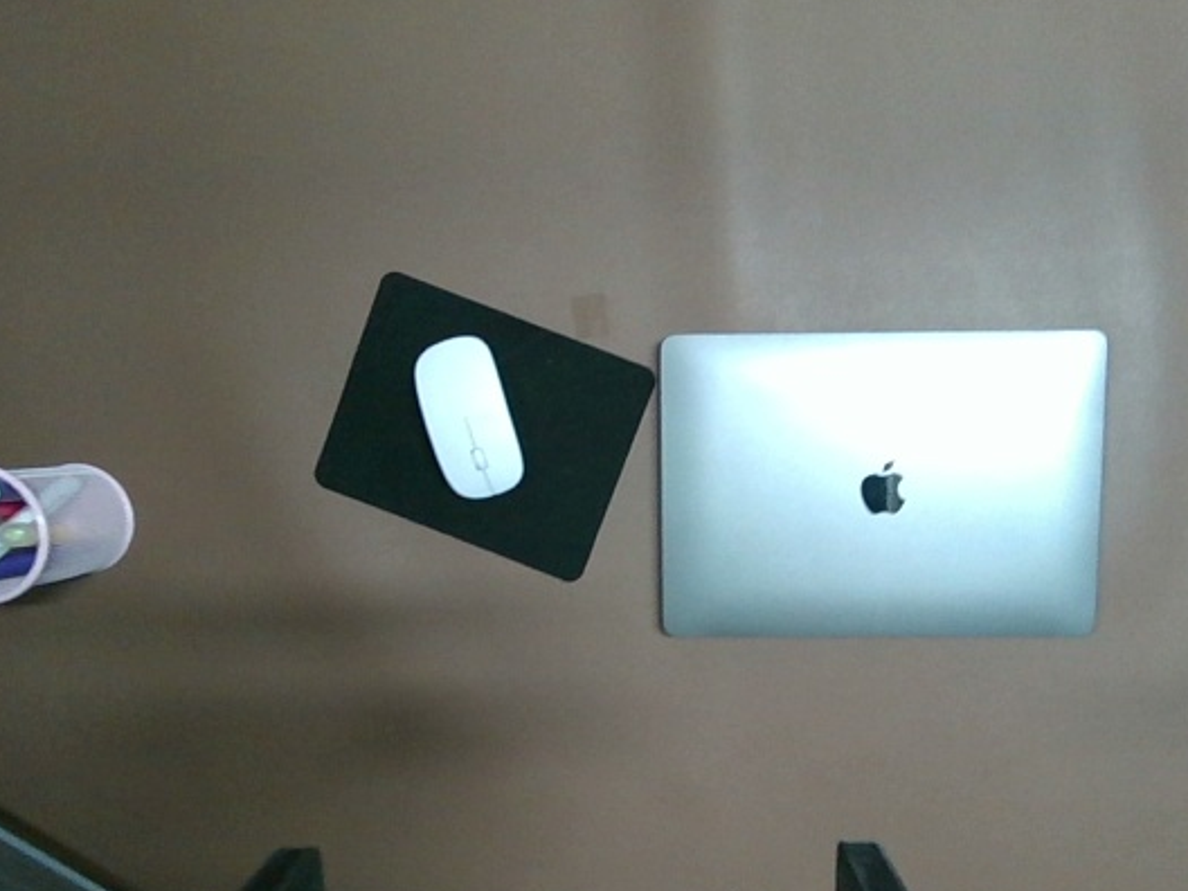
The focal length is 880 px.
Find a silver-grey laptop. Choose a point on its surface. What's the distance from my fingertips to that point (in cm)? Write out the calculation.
Where the fingertips would meet: pixel (584, 863), depth ≈ 16.4 cm
Silver-grey laptop: pixel (869, 484), depth ≈ 60.2 cm
Forward = object depth - fingertip depth = 60.2 - 16.4 = 43.8 cm
Right of the fingertips ≈ 16.9 cm
Down from the fingertips ≈ -9.6 cm
Distance = sqrt(forward^2 + right^2 + down^2) = sqrt(43.8^2 + 16.9^2 + (-9.6)^2) = 47.9 cm
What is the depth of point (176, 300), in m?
0.62
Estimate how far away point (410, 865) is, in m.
0.65
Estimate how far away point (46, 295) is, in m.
0.62
